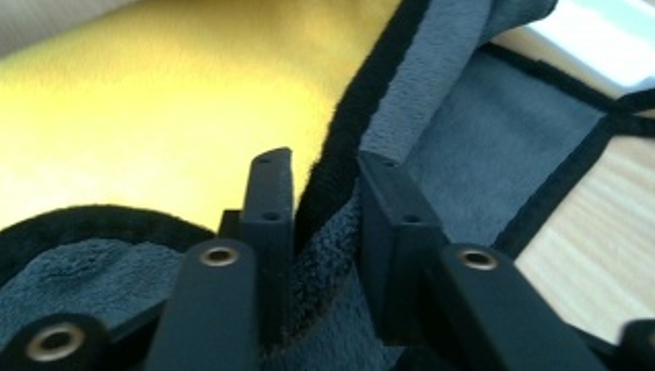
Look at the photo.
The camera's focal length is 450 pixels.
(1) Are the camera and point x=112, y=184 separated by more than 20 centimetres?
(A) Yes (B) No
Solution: B
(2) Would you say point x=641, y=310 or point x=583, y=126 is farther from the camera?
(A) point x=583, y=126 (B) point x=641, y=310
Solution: A
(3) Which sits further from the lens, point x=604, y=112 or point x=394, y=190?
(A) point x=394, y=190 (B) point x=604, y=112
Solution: B
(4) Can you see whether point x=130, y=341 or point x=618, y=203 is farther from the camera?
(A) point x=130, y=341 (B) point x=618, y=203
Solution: B
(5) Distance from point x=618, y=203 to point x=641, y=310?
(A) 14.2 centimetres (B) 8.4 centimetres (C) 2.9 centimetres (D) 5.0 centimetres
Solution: D
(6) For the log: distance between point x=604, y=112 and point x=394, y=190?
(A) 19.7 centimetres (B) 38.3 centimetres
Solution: A
